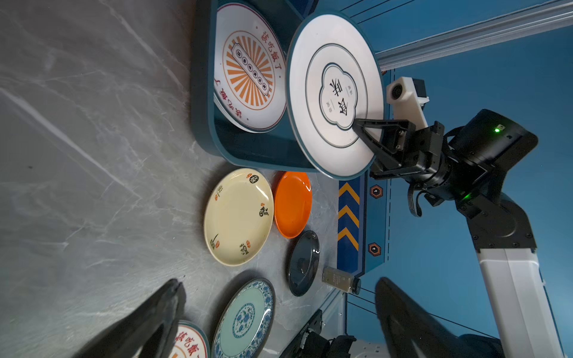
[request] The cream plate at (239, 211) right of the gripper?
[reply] no
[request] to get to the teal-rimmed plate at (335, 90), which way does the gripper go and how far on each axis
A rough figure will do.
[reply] 7 centimetres right, 6 centimetres up and 21 centimetres forward, relative to the hand.
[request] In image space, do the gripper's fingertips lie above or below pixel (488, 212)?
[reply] In the shot, the gripper's fingertips are below pixel (488, 212).
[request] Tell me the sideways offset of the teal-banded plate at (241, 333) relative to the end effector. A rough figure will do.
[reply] Close to 7 centimetres left.
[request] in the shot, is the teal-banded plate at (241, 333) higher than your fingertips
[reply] No.
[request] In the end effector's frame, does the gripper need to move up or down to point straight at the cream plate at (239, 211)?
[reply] In the gripper's frame, the vertical direction toward the cream plate at (239, 211) is down.
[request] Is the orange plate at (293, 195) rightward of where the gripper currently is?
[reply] yes
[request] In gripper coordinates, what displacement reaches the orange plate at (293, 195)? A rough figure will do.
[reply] The TCP reaches the orange plate at (293, 195) after a tool-frame translation of 4 centimetres right, 17 centimetres down and 35 centimetres forward.
